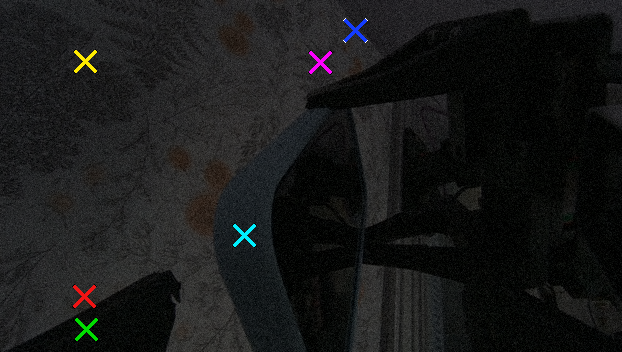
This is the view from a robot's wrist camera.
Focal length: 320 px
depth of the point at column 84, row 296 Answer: 204 millimeters
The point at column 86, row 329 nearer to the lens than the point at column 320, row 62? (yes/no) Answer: yes
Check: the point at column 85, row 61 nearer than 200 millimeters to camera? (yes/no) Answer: no
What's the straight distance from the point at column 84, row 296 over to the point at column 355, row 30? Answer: 602 millimeters
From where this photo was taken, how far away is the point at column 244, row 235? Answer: 75 millimeters
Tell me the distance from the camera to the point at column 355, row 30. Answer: 623 millimeters
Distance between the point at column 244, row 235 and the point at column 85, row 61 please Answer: 262 millimeters
